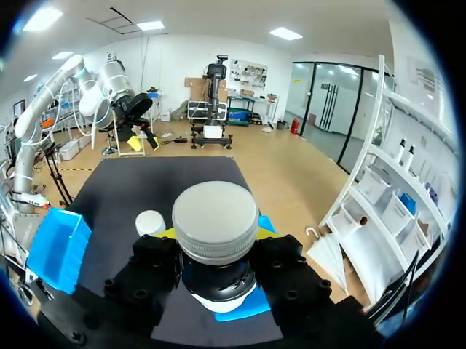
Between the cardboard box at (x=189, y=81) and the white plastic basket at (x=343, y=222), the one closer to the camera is the white plastic basket.
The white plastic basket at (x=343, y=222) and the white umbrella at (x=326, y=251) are 30.9 centimetres apart.
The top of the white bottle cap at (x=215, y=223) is 29.9 centimetres above the tabletop.
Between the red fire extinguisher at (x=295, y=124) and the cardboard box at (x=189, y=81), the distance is 306.8 centimetres.
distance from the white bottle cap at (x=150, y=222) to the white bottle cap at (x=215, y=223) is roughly 14.2 centimetres
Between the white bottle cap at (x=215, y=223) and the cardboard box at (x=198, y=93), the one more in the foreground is the white bottle cap.
